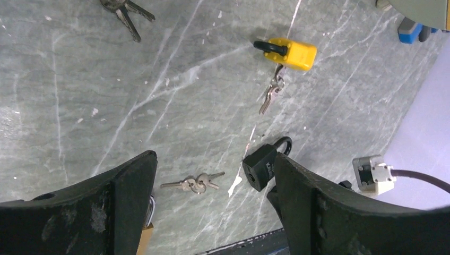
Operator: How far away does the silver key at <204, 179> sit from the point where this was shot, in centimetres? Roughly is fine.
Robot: approx. 29 centimetres
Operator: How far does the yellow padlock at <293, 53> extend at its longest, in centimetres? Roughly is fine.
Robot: approx. 7 centimetres
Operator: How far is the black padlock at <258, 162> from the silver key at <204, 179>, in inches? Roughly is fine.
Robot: approx. 3 inches
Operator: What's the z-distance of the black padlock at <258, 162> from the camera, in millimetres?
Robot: approx. 308 millimetres
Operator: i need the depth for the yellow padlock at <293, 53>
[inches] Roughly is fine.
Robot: approx. 9 inches
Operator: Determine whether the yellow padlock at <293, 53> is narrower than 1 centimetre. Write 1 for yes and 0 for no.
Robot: 0
